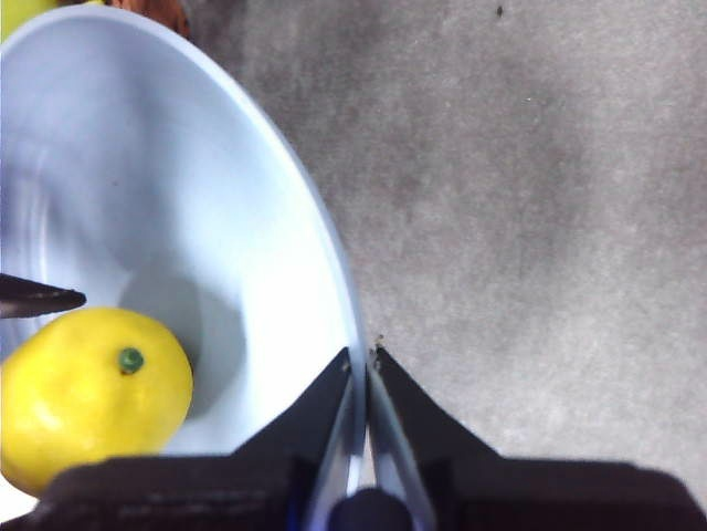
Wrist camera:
The image puts pixel (x=234, y=353) at a depth of 16.8 centimeters.
The camera sees pixel (x=71, y=496) at a depth of 5.3 centimeters.
The distance between the lens and pixel (x=478, y=300) is 22.2 centimeters.
The distance from pixel (x=418, y=429) to pixel (x=355, y=268) is 16.8 centimeters.
The distance of pixel (x=114, y=70) from pixel (x=478, y=300) is about 16.4 centimeters.
From pixel (x=234, y=353) to pixel (x=71, y=496) it is 11.6 centimeters.
Comparing how far pixel (x=2, y=190) and pixel (x=114, y=70) are from the camera, the farther is pixel (x=2, y=190).
For pixel (x=355, y=268) versus pixel (x=418, y=429), closer to the camera is pixel (x=418, y=429).
